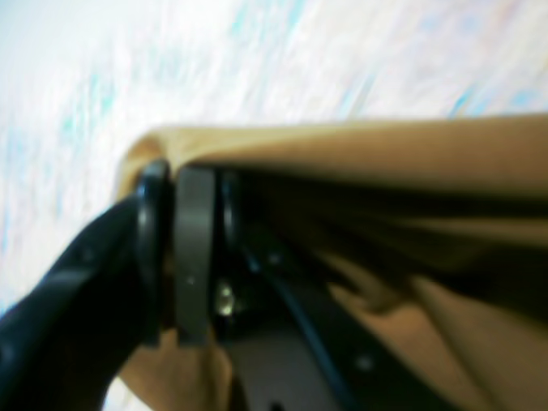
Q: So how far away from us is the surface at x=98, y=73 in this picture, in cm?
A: 56.8 cm
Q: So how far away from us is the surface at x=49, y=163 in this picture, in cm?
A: 52.1 cm
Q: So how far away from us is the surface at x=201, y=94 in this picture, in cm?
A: 46.6 cm
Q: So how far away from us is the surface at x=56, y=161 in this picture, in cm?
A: 51.6 cm
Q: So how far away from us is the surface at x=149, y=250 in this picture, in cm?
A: 8.8 cm
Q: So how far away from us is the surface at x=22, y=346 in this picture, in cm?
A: 5.6 cm
